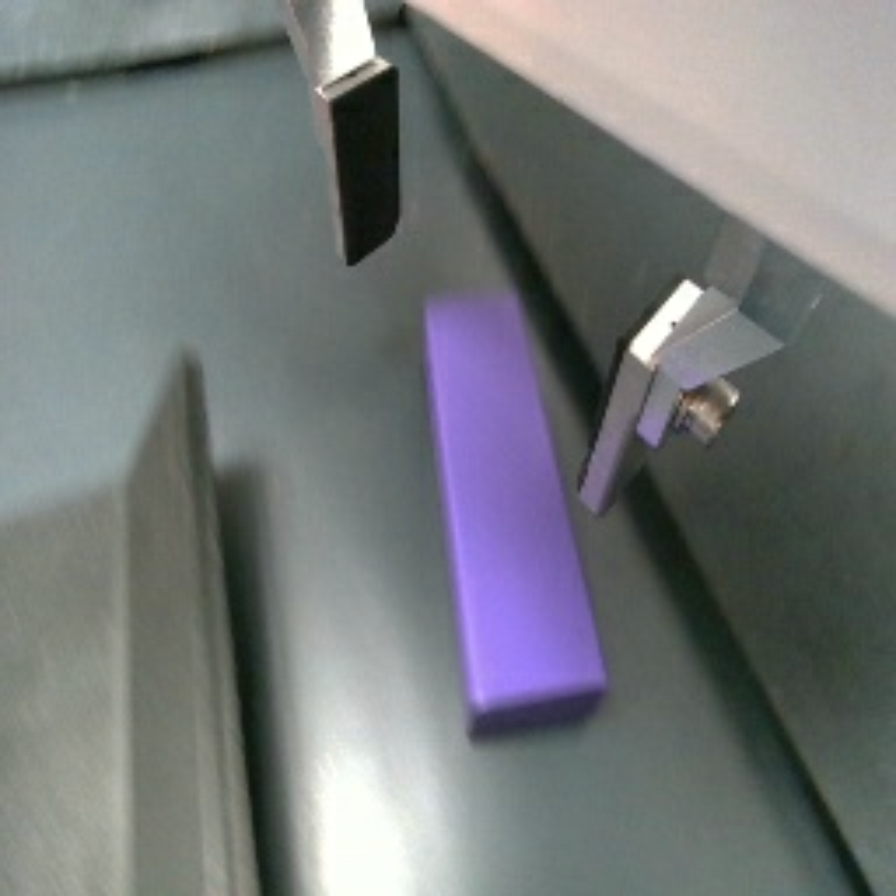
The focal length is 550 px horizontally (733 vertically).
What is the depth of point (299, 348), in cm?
19.9
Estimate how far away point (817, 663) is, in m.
0.128
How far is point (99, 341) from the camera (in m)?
0.198
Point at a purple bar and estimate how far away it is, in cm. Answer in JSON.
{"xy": [526, 631], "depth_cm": 13.0}
